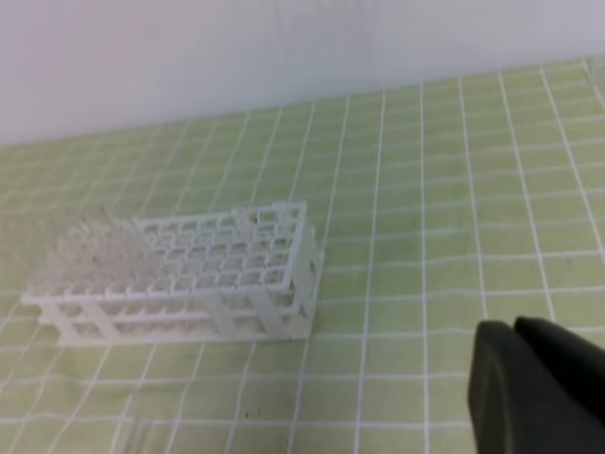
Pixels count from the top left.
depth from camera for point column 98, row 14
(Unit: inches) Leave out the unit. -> 30.3
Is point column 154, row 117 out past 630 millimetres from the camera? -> yes
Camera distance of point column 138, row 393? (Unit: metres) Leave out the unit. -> 0.480
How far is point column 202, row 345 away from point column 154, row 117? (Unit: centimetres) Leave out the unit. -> 47.9
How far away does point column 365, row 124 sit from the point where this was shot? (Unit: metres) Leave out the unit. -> 0.702
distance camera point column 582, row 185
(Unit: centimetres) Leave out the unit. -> 52.7
